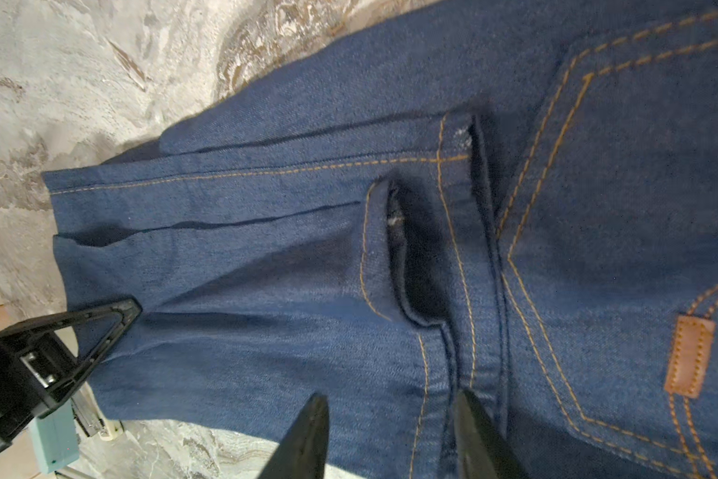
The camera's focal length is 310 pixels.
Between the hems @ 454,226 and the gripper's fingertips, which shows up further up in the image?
The hems @ 454,226.

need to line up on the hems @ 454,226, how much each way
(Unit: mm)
right by 26, then up by 26

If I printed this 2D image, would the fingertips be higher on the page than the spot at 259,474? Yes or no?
Yes.

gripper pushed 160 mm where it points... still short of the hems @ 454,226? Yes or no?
No.

